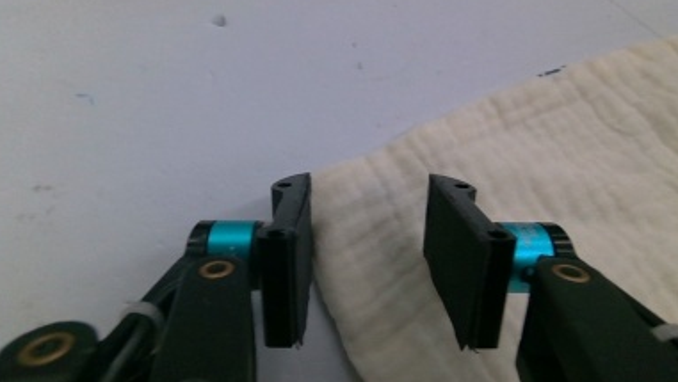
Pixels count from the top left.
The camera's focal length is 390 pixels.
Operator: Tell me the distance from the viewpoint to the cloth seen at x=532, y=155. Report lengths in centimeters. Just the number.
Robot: 14.0
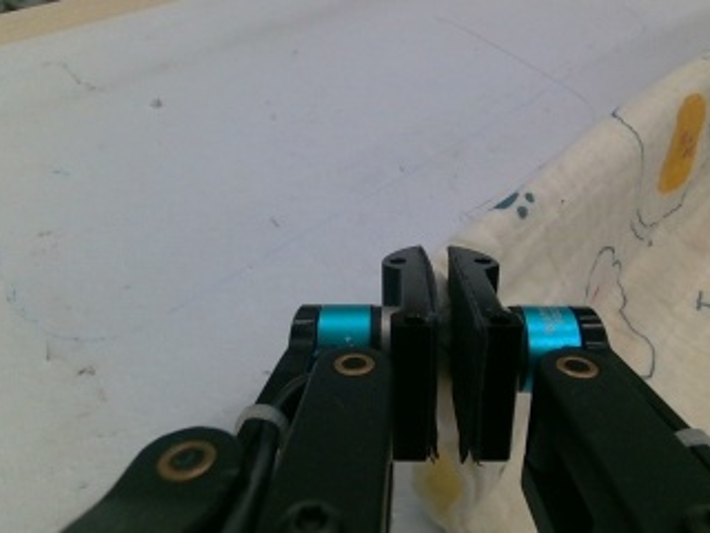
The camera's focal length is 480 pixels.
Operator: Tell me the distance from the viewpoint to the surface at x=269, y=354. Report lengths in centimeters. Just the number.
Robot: 16.6
